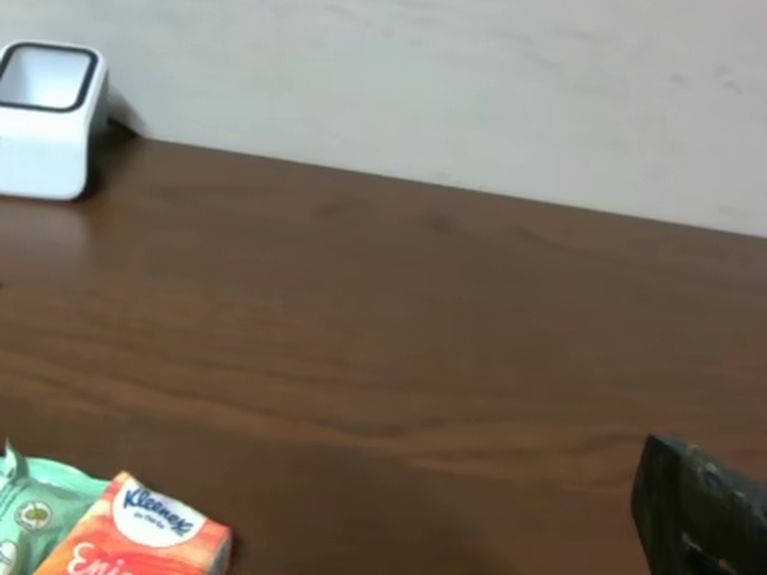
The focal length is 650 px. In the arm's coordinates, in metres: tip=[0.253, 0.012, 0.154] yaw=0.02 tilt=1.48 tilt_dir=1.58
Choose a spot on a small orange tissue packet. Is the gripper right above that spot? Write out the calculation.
Small orange tissue packet: pixel (135, 565)
Spot straight below the gripper: below the picture
Gap right in the picture ≈ -0.042 m
Gap up in the picture ≈ 0.072 m
Picture right, in the arm's axes = (cos(yaw), sin(yaw)) = (cos(0.02), sin(0.02)) = (1.000, 0.020)
Picture up, in the arm's axes = (-sin(yaw), cos(yaw)) = (-0.020, 1.000)
Move = gap right × picture right + gap up × picture up = -0.042 × (1.000, 0.020) + 0.072 × (-0.020, 1.000) = (-0.043, 0.071) m
New position = tip + move = (0.253, 0.012) + (-0.043, 0.071) = (0.210, 0.083) m
Length of the move = √((-0.043)² + 0.071²) = 0.083 m
Lined up (within 0.02 m)? 0.083 ≥ 0.02, so no
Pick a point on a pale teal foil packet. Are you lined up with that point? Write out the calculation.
Pale teal foil packet: pixel (37, 493)
Spot straight below the gripper: below the picture
Gap right in the picture ≈ -0.083 m
Gap up in the picture ≈ 0.099 m
Picture right, in the arm's axes = (cos(yaw), sin(yaw)) = (cos(0.02), sin(0.02)) = (1.000, 0.020)
Picture up, in the arm's axes = (-sin(yaw), cos(yaw)) = (-0.020, 1.000)
Move = gap right × picture right + gap up × picture up = -0.083 × (1.000, 0.020) + 0.099 × (-0.020, 1.000) = (-0.085, 0.097) m
New position = tip + move = (0.253, 0.012) + (-0.085, 0.097) = (0.168, 0.109) m
Length of the move = √((-0.085)² + 0.097²) = 0.129 m
Lined up (within 0.02 m)? 0.129 ≥ 0.02, so no
